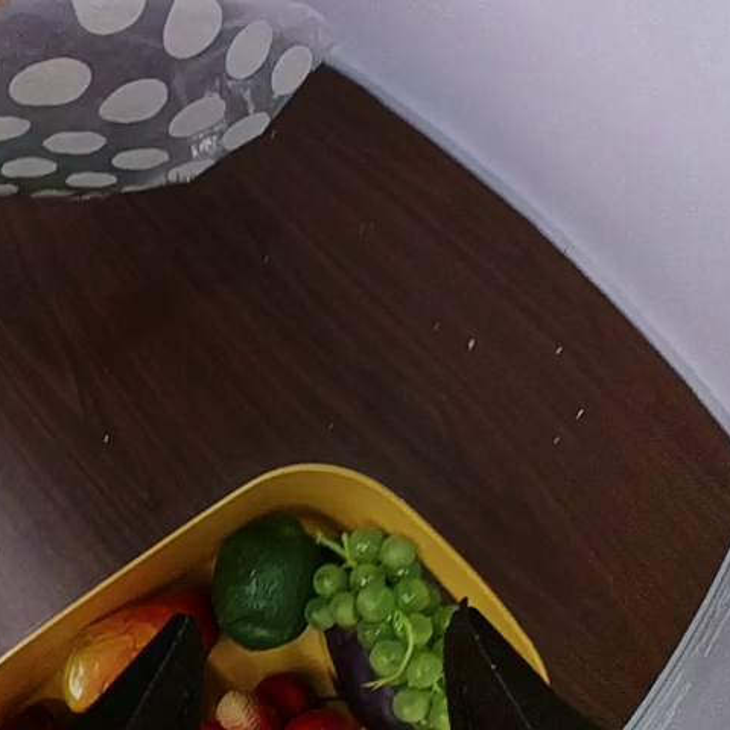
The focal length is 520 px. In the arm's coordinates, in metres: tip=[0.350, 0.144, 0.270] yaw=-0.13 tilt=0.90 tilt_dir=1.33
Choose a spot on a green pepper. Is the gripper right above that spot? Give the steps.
Green pepper: pixel (265, 578)
Spot straight below the gripper: (276, 620)
Offset right in the picture ~ -0.006 m
Offset up in the picture ~ 0.022 m
Picture right, in the arm's axes = (cos(yaw), sin(yaw)) = (cos(-0.13), sin(-0.13)) = (0.992, -0.130)
Picture up, in the arm's axes = (-sin(yaw), cos(yaw)) = (0.130, 0.992)
Move = offset right * picture right + offset up * picture up = -0.006 * (0.992, -0.130) + 0.022 * (0.130, 0.992) = (-0.003, 0.023) m
Goal = tip + move = (0.350, 0.144) + (-0.003, 0.023) = (0.347, 0.167) m
Distance to move = sqrt((-0.003)**2 + 0.023**2) = 0.023 m
Lined up (within 0.02 m)? 0.023 >= 0.02, so no
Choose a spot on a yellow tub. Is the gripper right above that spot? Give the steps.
Yellow tub: pixel (324, 484)
Spot straight below the gripper: (276, 620)
Offset right in the picture ~ 0.021 m
Offset up in the picture ~ 0.068 m
Picture right, in the arm's axes = (cos(yaw), sin(yaw)) = (cos(-0.13), sin(-0.13)) = (0.992, -0.130)
Picture up, in the arm's axes = (-sin(yaw), cos(yaw)) = (0.130, 0.992)
Move = offset right * picture right + offset up * picture up = 0.021 * (0.992, -0.130) + 0.068 * (0.130, 0.992) = (0.030, 0.065) m
Goal = tip + move = (0.350, 0.144) + (0.030, 0.065) = (0.380, 0.209) m
Distance to move = sqrt(0.030**2 + 0.065**2) = 0.072 m
Lined up (within 0.02 m)? 0.072 >= 0.02, so no
